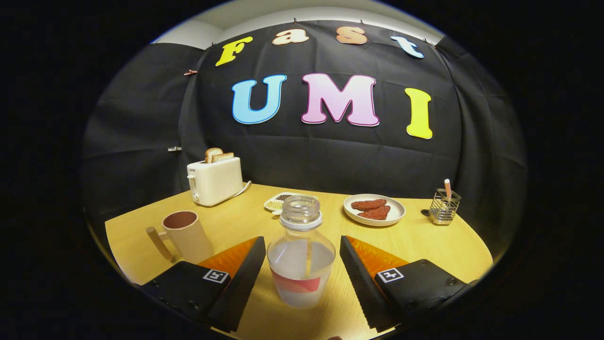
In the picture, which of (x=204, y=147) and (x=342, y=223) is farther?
(x=204, y=147)

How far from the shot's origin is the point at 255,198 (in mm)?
573

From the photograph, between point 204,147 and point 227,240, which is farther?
point 204,147

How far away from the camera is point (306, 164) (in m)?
0.695

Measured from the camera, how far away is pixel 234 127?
0.740m

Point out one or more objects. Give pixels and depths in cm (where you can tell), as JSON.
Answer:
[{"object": "clear uncapped bottle", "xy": [301, 255]}, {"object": "beige cup", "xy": [187, 235], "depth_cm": 18.0}, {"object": "wire holder", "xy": [443, 206]}, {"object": "white plate", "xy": [374, 210], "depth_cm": 44.7}, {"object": "wooden table", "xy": [424, 245], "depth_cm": 24.6}, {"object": "cream toaster", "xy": [215, 181], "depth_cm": 46.8}]

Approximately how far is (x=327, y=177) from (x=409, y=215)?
39.3 centimetres

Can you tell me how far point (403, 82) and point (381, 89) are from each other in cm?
16.0

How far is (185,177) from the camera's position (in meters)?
0.914

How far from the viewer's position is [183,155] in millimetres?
881

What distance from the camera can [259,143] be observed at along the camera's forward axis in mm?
722

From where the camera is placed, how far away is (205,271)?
0.203ft

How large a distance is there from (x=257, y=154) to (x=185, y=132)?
27.83 inches

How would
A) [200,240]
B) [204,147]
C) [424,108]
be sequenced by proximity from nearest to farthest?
[200,240] → [424,108] → [204,147]

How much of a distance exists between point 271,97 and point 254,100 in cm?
9.8

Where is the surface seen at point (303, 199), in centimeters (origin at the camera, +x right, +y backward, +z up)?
(-0.2, -12.6, -2.2)

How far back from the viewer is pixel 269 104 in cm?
66.8

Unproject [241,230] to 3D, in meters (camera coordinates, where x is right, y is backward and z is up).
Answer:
(-0.162, -0.343, -0.155)
